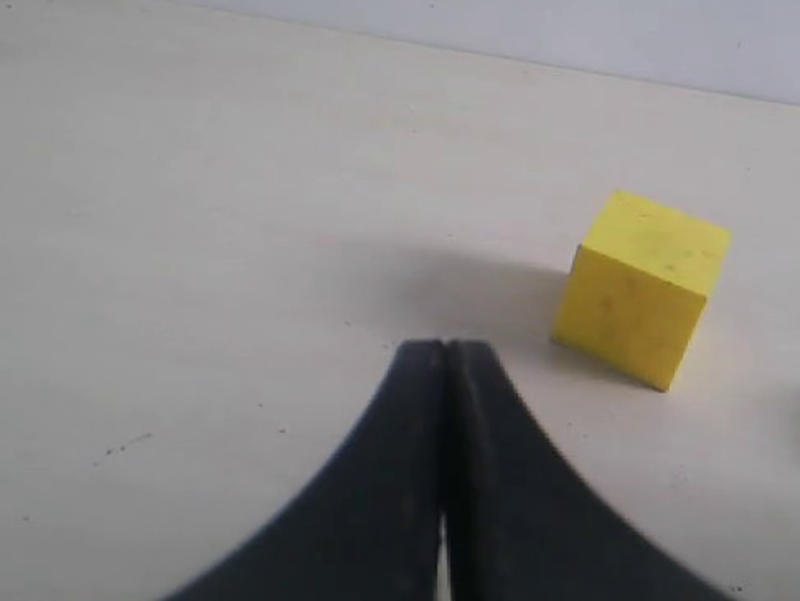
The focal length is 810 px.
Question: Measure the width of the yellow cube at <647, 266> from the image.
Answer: Roughly 2.3 in.

